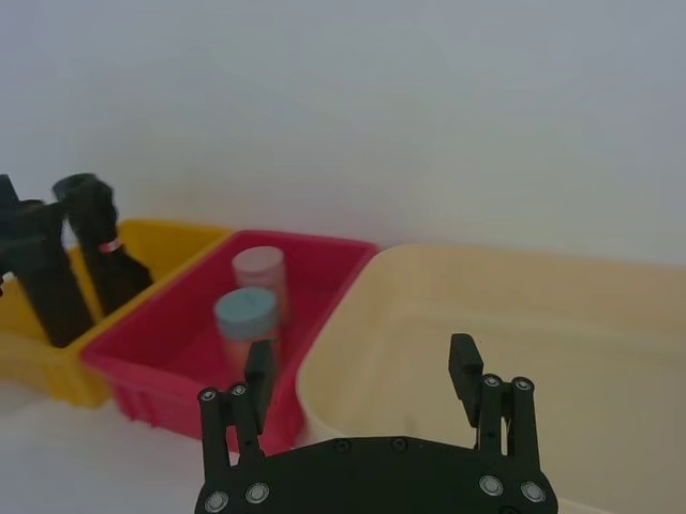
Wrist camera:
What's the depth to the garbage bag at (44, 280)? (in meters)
Around 0.371 meters.
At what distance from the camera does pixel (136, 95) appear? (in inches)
Around 19.6 inches.
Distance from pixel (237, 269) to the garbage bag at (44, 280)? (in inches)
It's about 6.6 inches.
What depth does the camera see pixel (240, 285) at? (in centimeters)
I'd say 41.5 centimeters.
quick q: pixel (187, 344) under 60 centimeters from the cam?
Yep
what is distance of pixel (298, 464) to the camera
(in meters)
Approximately 0.107 meters.
